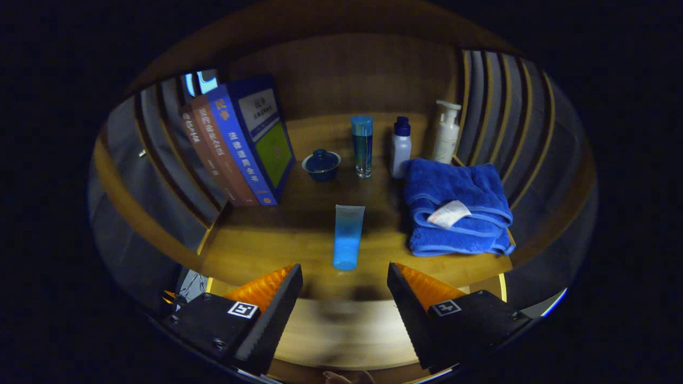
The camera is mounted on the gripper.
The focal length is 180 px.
Please report the distance between the lens and the books at 234,143. Give it in meters. Round it.
=> 0.21
What's the camera's distance to the towel at 454,205 in meters? Round it.
=> 0.18
So is point 418,254 further from the camera than 0.096 meters, would you say?
=> Yes
Verify: point 288,203 has smaller depth from the camera than point 357,285.
=> No
Please tell me whether point 475,264 or point 378,190 is farther from the camera.
=> point 378,190
Looking at this photo, what's the depth of point 426,216 in meters? Round it.
=> 0.19
Kindly provide the distance between point 426,216 and point 391,164. Give it in meters. Round it.
=> 0.18
